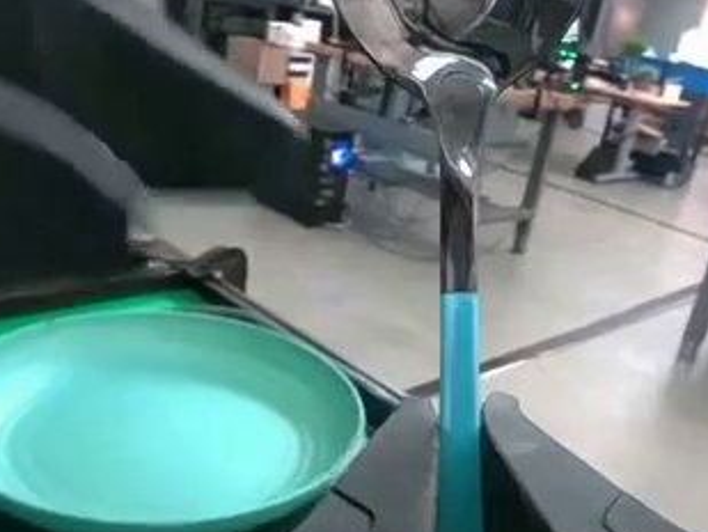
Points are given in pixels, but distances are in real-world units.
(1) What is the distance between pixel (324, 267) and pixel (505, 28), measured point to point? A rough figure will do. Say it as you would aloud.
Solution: eleven feet
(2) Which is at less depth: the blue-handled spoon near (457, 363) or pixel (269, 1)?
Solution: the blue-handled spoon near (457, 363)
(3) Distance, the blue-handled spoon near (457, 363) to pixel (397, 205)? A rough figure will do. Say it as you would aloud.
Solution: fourteen feet
